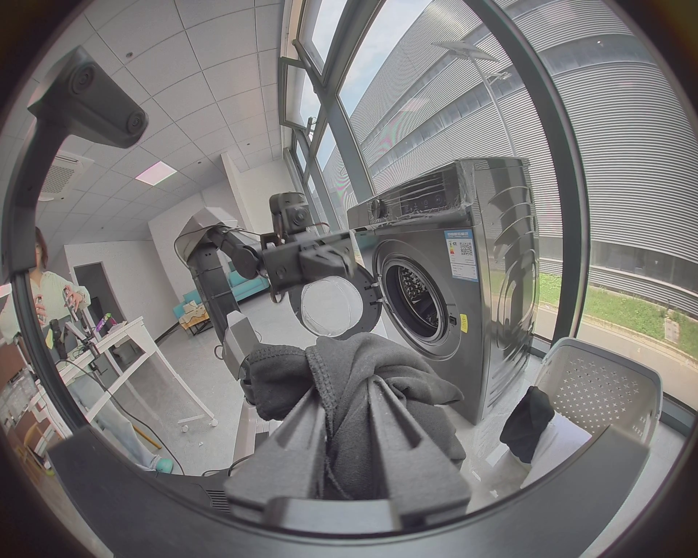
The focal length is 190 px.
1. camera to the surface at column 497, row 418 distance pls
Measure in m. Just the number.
0.482
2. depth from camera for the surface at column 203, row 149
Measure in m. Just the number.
2.310
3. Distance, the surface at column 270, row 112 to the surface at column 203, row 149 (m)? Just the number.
1.298
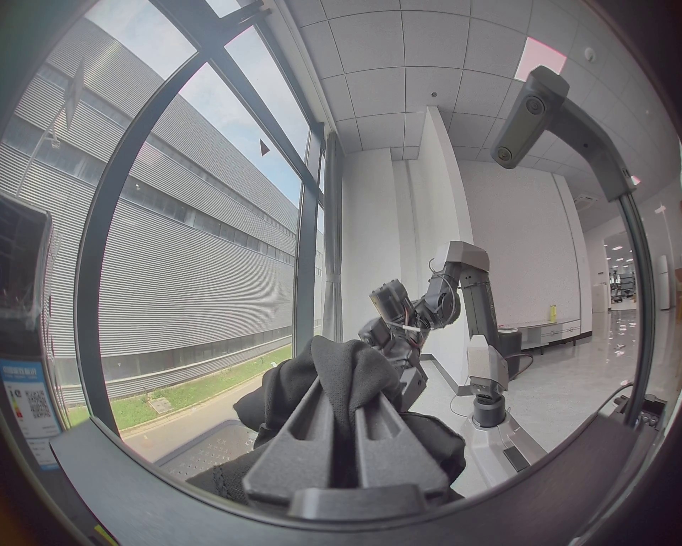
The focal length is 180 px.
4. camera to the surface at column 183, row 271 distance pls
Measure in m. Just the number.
0.615
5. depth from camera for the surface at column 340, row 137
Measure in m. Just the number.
2.131
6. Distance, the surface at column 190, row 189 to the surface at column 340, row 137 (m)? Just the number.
2.193
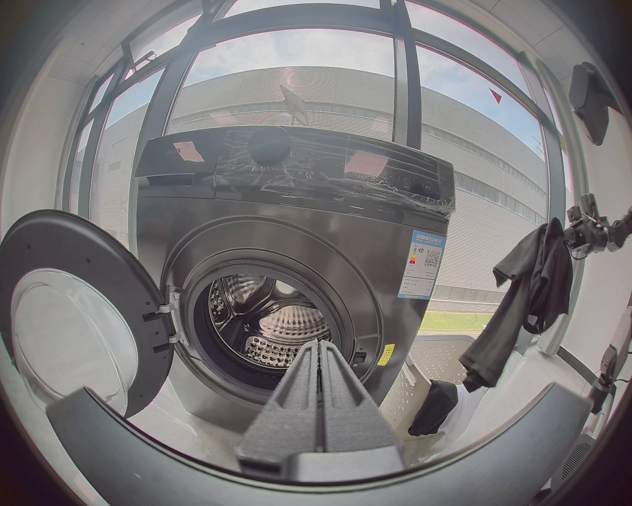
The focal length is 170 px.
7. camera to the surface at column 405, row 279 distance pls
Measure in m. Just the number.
0.249
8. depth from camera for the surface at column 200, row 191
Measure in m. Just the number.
0.228
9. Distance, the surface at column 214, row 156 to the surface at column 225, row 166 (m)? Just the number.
0.030
